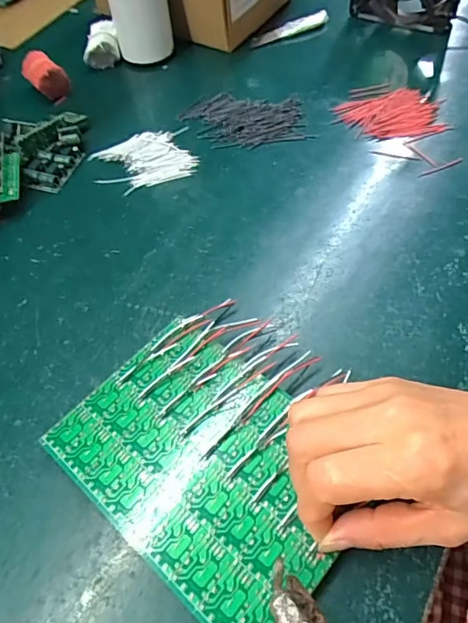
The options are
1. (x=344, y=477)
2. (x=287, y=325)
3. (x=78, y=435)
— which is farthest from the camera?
(x=287, y=325)

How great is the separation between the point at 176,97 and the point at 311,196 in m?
0.203

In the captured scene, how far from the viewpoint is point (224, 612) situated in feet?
0.740

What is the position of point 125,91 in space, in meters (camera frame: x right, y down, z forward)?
(-0.120, -0.245, 0.525)

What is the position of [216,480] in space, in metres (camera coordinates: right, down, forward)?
(-0.010, 0.093, 0.261)

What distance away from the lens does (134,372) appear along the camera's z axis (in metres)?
0.305

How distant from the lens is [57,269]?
1.246ft

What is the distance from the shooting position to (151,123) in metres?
0.483

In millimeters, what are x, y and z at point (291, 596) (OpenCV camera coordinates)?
(22, 112, 185)

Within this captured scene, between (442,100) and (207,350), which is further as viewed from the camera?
(442,100)

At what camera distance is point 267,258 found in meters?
0.373

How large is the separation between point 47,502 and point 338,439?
172 millimetres

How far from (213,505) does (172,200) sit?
266 mm

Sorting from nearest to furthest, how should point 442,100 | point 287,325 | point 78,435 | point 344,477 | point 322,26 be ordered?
point 344,477 < point 78,435 < point 287,325 < point 442,100 < point 322,26

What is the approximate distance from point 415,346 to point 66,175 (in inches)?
13.37

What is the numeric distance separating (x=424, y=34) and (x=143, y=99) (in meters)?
0.335

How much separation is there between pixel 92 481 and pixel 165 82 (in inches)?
17.08

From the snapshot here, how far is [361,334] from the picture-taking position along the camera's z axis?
32.5 cm

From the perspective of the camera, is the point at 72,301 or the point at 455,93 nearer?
the point at 72,301

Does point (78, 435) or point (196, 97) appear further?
point (196, 97)

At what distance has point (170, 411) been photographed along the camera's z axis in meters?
0.287

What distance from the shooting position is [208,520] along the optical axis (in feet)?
0.819

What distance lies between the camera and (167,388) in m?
0.296
